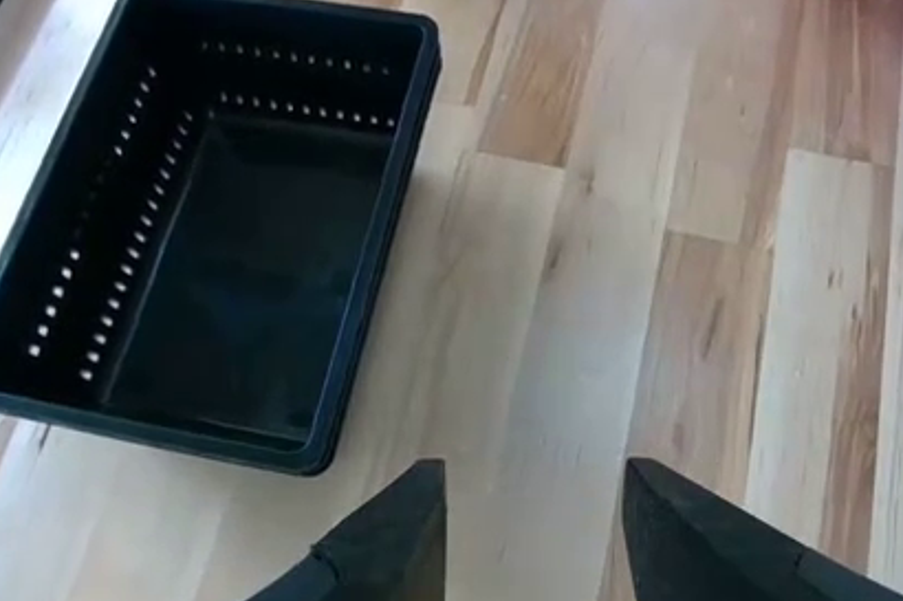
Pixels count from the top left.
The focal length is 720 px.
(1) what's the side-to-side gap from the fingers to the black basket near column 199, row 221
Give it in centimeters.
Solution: left 12.4 centimeters
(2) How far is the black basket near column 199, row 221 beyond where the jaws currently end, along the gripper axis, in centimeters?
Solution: 19.3 centimeters
